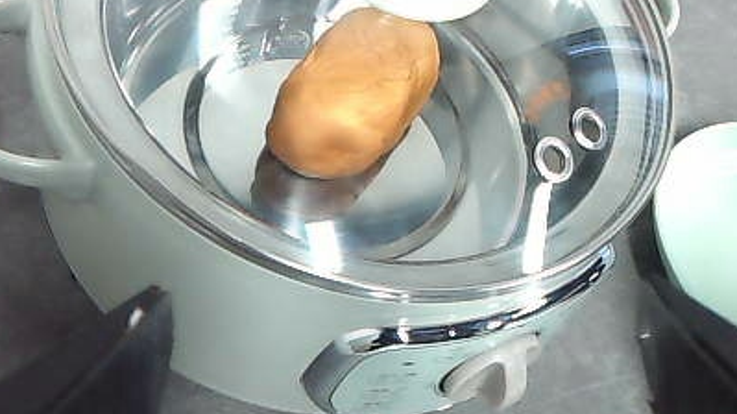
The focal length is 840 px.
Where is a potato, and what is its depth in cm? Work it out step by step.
Pixel: (346, 104)
Edges: (307, 55), (404, 132)
Apparent span = √((404 − 307)² + (132 − 55)²) = 124 px
Physical span ≈ 5.3 cm
Depth = focal length × physical span ÷ apparent span = 840 × 5.3 ÷ 124 = 35.9 cm
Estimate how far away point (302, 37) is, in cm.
43.3
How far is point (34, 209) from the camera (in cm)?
37.9
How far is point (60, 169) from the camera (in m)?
0.263
